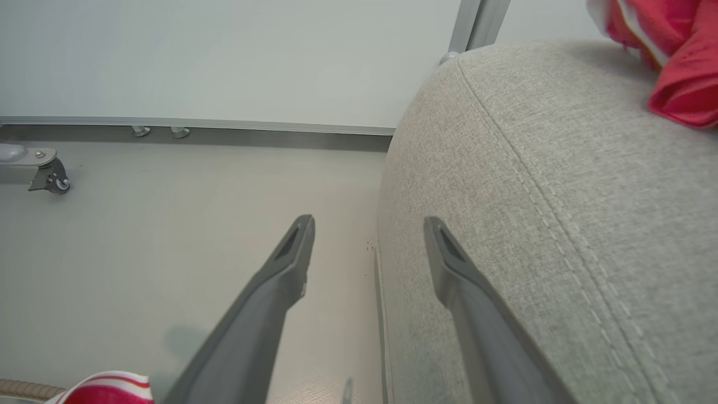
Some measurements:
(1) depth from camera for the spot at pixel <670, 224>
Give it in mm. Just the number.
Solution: 94
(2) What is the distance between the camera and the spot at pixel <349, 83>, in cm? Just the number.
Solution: 52.9
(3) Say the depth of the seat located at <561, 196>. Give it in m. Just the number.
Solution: 0.118
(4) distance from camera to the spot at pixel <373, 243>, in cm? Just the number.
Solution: 50.8
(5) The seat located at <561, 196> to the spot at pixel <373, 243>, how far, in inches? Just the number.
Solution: 15.7
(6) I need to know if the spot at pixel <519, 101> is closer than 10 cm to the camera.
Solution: no
